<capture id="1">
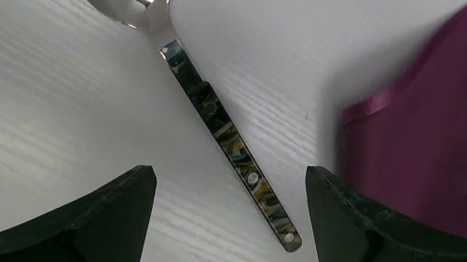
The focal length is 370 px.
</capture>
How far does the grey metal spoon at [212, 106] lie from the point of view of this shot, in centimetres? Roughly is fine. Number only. 19
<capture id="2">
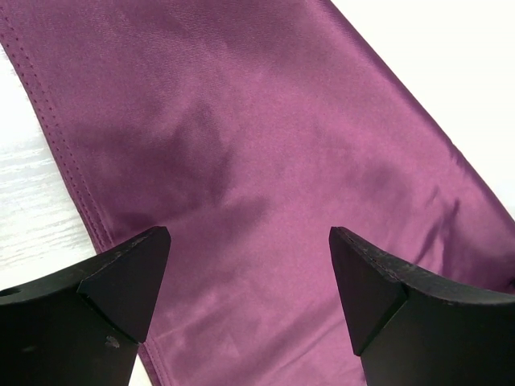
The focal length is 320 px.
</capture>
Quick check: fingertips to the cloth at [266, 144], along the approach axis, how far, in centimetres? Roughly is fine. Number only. 5
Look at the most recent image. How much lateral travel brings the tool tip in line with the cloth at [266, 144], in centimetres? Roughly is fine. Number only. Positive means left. -1
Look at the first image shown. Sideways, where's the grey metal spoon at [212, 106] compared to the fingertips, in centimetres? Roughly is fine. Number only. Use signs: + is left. 1
